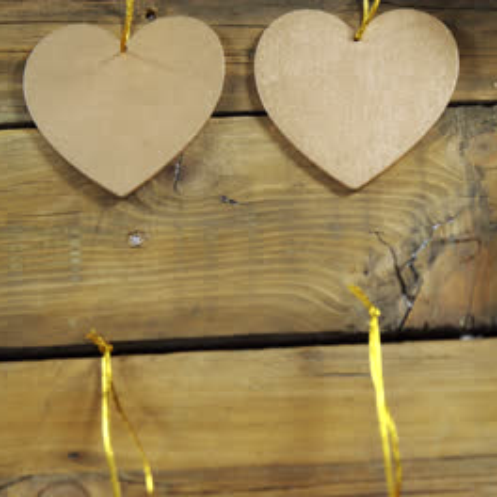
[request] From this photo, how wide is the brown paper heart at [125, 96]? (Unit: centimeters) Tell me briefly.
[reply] For the brown paper heart at [125, 96], the width is 7.8 cm.
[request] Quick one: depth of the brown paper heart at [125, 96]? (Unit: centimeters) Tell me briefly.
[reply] Measured from the camera, the brown paper heart at [125, 96] is 52.4 cm away.
